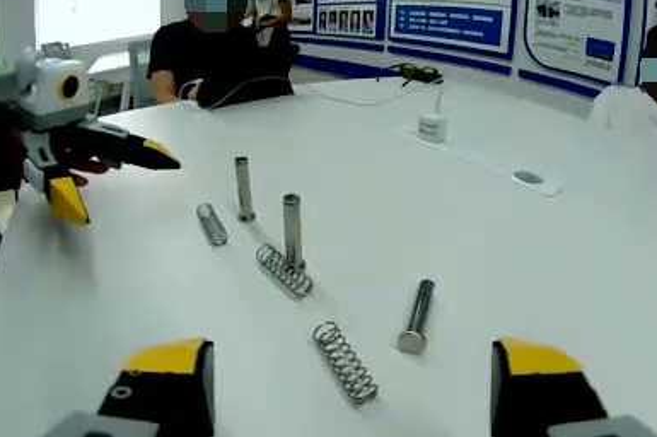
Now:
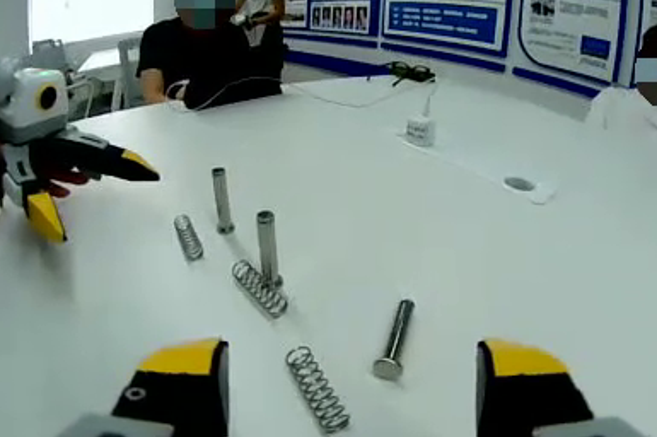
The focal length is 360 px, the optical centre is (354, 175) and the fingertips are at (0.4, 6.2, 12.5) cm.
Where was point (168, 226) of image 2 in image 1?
[190, 213]
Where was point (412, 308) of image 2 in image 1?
[432, 287]
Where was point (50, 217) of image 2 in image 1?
[72, 200]
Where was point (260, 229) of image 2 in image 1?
[286, 212]
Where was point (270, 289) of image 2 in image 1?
[294, 271]
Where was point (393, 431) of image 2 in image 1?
[417, 403]
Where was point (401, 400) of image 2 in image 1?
[425, 373]
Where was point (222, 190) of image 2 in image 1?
[244, 179]
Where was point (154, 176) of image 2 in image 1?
[175, 165]
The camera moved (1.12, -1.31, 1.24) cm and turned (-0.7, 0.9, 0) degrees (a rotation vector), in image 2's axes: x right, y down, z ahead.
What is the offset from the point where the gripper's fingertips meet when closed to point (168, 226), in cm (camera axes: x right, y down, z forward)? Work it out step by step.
Same point in image 1: (190, 213)
Lens distortion: too large to triangulate
Estimated depth ≈ 29.9 cm
Right of the camera ≈ -17.2 cm
Down from the camera ≈ 4.7 cm
From the fingertips = (right, down, depth) − fingertips = (-17.2, 4.7, 29.9) − (0.4, 6.2, 12.5) = (-17.6, -1.5, 17.4) cm
Between the fingers? no
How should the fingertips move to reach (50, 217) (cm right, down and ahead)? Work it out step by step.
Same point in image 1: (72, 200)
Lens distortion: too large to triangulate
Estimated depth ≈ 17.6 cm
Right of the camera ≈ -20.3 cm
Down from the camera ≈ 2.8 cm
From the fingertips = (right, down, depth) − fingertips = (-20.3, 2.8, 17.6) − (0.4, 6.2, 12.5) = (-20.7, -3.4, 5.1) cm
Between the fingers? no
